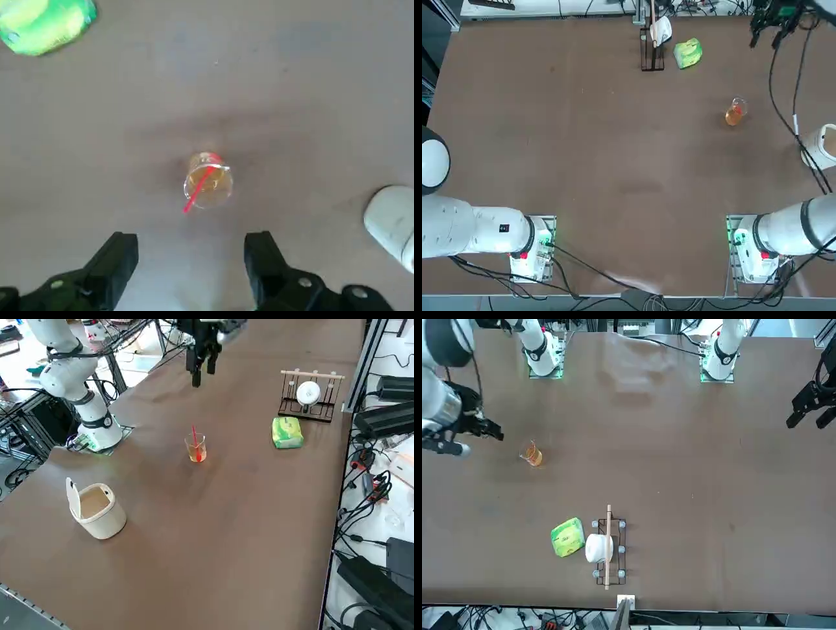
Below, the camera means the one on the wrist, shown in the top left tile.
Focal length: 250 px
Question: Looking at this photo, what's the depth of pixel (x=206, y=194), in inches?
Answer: about 17.3 inches

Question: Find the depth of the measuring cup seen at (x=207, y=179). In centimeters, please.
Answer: about 45.3 centimeters

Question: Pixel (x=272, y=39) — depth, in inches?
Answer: about 17.0 inches

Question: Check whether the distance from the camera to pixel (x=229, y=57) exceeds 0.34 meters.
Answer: yes

